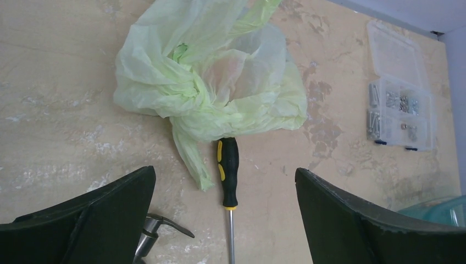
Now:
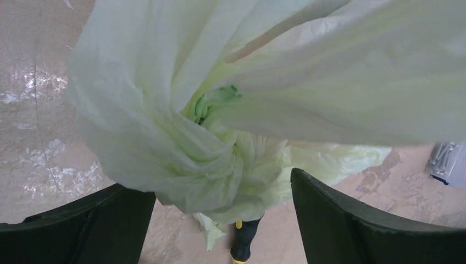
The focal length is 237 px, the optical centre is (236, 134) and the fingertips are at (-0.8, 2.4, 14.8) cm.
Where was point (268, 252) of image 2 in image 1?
[256, 210]
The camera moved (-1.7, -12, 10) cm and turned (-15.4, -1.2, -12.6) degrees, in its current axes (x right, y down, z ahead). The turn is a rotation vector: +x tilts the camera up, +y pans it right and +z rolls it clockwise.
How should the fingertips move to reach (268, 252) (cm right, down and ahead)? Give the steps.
Match in image 1: (256, 210)
Lens distortion: small
Corrected for the turn = (256, 210) rotated by (15.4, 1.2, 12.6) degrees = (250, 147)
Parallax in y = 147 - 252 = -105 px
Pixels from centre = 147 - 134 = 13 px
Depth = (focal length · move down - pixels from centre · move ahead) / parallax = (237 · (-12) - 13 · 10) / (-105) = (-2844 - 130) / (-105) = -2974 / (-105) = 28.3 cm
Right of the camera ≈ 3.9 cm
Down from the camera ≈ 14.3 cm
From the fingertips = (right, down, depth) - fingertips = (3.9, 14.3, 28.3) - (-0.8, 2.4, 14.8) = (4.7, 11.9, 13.5) cm
Between the fingers? no
